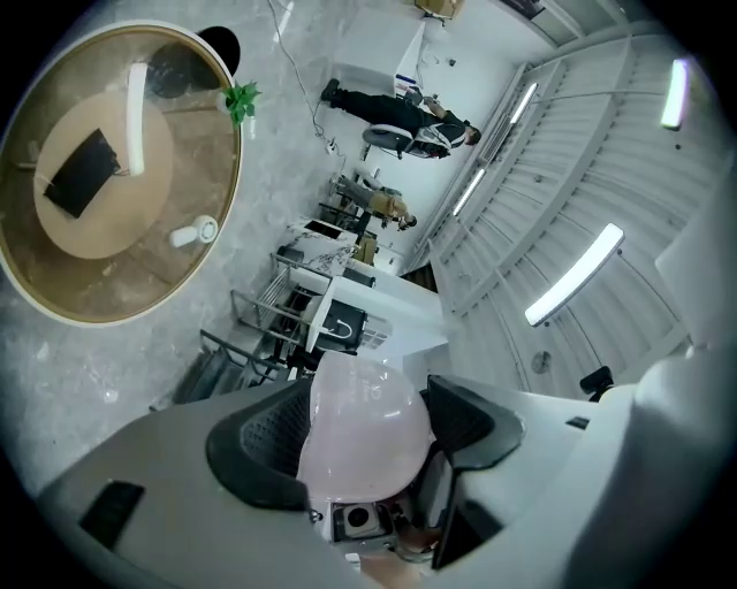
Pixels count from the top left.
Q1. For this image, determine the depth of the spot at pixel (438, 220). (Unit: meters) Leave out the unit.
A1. 4.708

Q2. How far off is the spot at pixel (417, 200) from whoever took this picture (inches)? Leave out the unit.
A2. 182.7

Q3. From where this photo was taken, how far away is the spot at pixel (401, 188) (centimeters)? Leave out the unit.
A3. 447.5

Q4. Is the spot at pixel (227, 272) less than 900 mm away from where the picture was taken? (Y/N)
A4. N

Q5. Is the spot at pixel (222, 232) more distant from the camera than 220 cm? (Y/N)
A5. N

